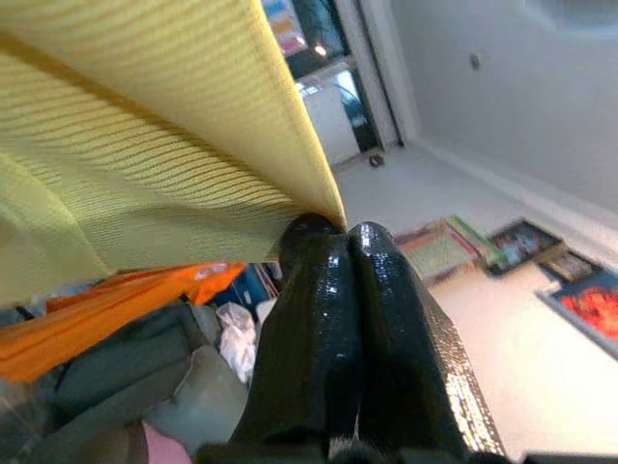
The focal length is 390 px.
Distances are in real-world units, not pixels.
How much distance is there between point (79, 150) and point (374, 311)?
0.211 ft

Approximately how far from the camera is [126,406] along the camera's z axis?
90.2 centimetres

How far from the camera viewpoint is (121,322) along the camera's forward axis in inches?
32.54

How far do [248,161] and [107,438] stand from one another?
96.0 centimetres

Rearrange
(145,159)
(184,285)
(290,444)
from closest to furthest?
1. (290,444)
2. (145,159)
3. (184,285)

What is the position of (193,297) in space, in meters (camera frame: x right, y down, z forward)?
(-0.292, 0.177, 0.997)

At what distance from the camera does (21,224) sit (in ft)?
0.347

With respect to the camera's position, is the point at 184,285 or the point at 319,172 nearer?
the point at 319,172

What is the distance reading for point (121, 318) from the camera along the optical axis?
2.709 ft

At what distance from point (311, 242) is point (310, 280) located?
0.013 metres

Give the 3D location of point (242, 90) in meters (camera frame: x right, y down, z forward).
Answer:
(-0.011, -0.023, 0.065)

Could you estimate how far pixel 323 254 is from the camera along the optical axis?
2.97 inches

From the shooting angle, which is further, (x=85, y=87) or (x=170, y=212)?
(x=170, y=212)

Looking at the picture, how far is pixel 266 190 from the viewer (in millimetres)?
94

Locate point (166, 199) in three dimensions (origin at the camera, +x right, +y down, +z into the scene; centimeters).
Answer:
(-3.4, -0.7, 9.4)

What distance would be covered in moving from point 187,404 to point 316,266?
934 mm

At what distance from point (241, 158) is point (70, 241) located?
65 mm

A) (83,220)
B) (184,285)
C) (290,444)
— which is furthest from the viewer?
(184,285)

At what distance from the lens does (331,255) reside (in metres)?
0.075

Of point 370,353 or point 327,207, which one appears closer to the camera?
point 370,353

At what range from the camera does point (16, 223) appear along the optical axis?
106 mm

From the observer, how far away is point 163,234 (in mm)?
108
